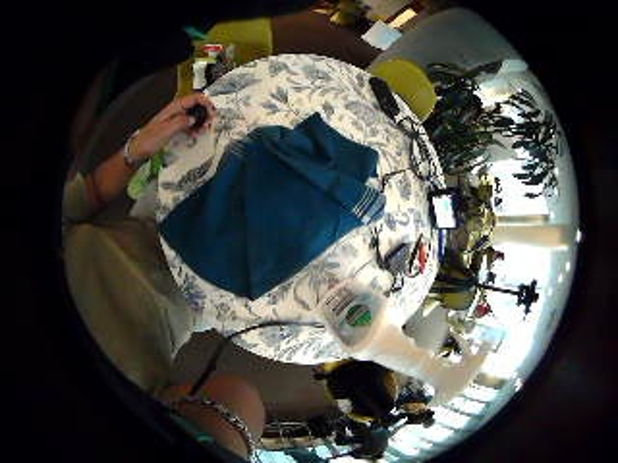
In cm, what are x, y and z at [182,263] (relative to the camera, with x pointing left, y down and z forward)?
(21.1, 6.5, 17.7)

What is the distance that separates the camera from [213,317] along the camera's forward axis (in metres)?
0.195

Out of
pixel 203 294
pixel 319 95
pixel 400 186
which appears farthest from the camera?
pixel 400 186

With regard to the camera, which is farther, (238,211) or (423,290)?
(423,290)

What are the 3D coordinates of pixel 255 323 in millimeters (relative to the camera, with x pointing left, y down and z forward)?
(107, 186, 224)

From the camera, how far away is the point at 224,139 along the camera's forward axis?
0.667 feet

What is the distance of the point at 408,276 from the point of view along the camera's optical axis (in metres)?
0.370

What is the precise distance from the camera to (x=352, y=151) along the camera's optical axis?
0.275 metres

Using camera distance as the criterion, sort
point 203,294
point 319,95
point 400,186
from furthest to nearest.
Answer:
point 400,186, point 319,95, point 203,294

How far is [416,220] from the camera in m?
0.384

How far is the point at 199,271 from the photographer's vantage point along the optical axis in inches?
7.12

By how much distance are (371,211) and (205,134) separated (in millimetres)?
326

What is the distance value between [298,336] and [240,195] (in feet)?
0.962

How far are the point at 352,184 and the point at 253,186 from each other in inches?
6.00

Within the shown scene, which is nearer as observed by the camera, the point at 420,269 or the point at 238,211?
the point at 238,211

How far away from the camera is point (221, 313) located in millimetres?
201

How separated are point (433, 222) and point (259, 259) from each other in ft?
1.800

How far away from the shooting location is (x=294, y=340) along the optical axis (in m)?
0.252

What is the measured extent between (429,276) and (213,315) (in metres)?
0.648

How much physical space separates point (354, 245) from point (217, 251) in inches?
9.97

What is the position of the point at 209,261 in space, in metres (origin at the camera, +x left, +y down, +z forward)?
(0.154, 0.057, 0.183)

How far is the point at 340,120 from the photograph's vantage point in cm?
28.7

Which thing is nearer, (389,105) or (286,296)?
(286,296)
